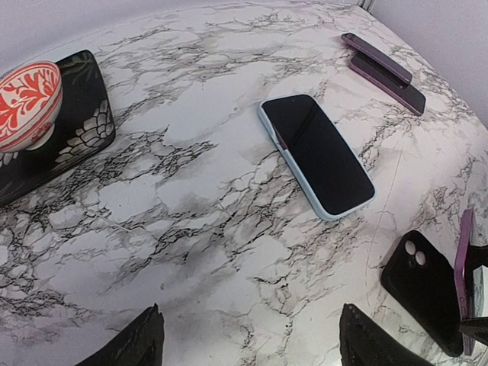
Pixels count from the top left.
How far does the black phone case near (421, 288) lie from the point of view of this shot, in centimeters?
20.7cm.
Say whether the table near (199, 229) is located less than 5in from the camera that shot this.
No.
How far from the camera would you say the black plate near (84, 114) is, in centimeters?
24.0cm.
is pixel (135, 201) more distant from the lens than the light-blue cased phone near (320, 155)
No.
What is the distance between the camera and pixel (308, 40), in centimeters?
38.6cm.
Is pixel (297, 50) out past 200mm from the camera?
Yes.
